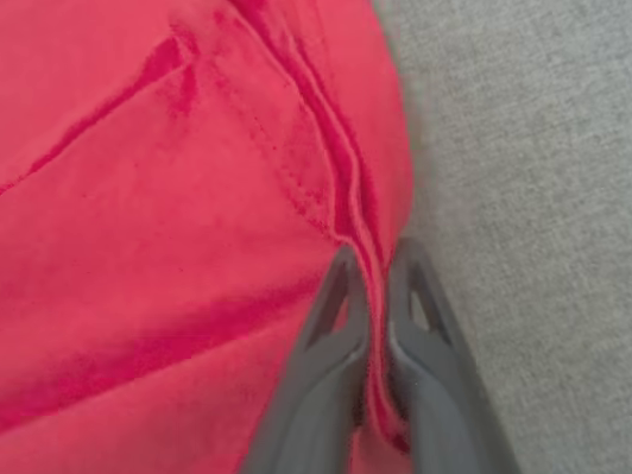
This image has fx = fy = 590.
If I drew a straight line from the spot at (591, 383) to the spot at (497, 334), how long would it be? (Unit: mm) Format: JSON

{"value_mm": 21}

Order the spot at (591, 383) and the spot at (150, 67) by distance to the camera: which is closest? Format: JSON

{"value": "spot at (591, 383)"}

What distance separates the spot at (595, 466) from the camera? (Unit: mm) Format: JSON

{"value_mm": 109}

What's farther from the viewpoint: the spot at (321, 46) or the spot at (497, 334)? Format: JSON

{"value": "spot at (321, 46)"}

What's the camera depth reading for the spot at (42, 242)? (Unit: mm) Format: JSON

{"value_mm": 155}

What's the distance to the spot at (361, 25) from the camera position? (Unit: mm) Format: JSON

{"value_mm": 144}

